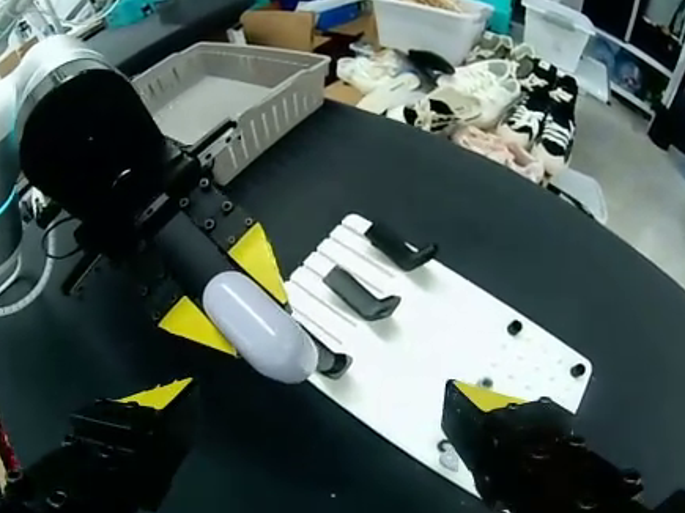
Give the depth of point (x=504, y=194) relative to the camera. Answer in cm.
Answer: It's about 36.8 cm away.
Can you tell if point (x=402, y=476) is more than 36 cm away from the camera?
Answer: no
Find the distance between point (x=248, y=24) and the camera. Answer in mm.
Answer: Its depth is about 1288 mm.
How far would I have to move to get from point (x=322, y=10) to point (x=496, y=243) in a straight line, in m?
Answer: That's roughly 1.987 m.
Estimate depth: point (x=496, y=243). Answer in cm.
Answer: Roughly 33.1 cm from the viewpoint.
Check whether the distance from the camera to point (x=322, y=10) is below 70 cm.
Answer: no
